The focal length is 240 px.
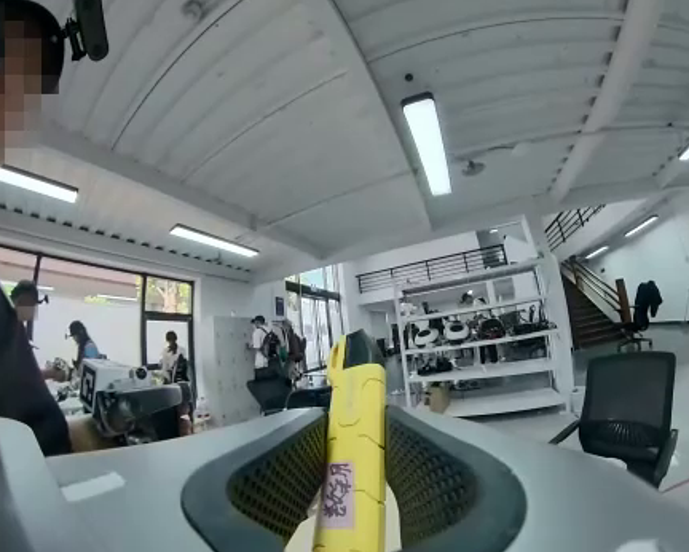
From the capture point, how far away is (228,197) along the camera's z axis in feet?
7.99

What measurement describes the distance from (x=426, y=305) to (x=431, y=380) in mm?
1031

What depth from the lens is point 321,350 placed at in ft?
21.18

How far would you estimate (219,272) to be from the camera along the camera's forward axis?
438.3 cm

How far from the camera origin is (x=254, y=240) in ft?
11.68

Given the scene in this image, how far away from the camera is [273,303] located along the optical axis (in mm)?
5608

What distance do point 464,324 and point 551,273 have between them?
1.32 m

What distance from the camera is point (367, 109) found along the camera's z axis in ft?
5.25

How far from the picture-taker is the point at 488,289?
6840mm

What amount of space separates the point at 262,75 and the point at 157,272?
3.59 metres

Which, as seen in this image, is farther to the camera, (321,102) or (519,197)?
(519,197)

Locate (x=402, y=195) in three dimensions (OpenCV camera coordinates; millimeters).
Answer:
(698, -982, 2782)

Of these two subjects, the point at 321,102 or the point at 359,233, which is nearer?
the point at 321,102

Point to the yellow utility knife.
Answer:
[345,519]

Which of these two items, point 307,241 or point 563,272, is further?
point 563,272

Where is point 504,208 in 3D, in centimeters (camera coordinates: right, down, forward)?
(234.7, -102.9, 306.0)

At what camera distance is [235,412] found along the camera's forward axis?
11.668 feet

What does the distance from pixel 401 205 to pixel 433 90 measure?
1639mm
